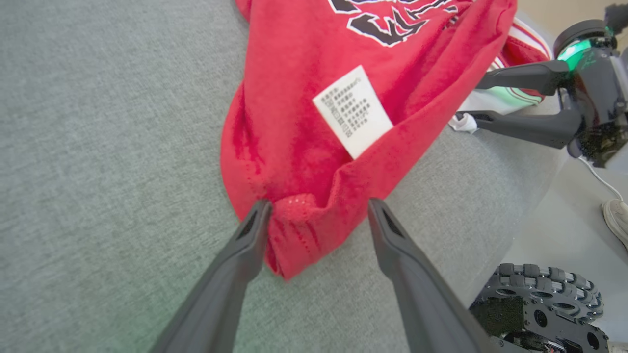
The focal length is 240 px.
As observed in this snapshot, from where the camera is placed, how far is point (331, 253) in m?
0.115

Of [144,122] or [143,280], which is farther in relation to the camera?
[144,122]

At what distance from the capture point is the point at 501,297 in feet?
1.201

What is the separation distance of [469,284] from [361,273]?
2.95 inches

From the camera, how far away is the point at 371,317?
0.365ft

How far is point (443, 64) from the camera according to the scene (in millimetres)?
146

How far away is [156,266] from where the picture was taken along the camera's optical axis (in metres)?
0.090

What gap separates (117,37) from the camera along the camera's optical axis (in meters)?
0.130

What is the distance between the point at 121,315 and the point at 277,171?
7.9 centimetres

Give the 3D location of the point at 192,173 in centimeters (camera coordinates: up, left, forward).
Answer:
(0.6, 5.5, 10.7)

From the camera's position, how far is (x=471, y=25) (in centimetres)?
14.4

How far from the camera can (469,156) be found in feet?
0.579

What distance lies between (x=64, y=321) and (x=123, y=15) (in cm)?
16.9

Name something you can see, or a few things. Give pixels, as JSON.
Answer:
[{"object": "white care label", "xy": [353, 112]}, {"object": "shoe", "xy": [615, 216]}]

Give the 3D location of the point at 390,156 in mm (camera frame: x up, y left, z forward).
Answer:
(15, -37, 118)

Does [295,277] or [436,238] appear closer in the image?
[295,277]

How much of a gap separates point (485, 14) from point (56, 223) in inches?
9.43

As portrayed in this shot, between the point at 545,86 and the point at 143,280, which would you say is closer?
the point at 143,280
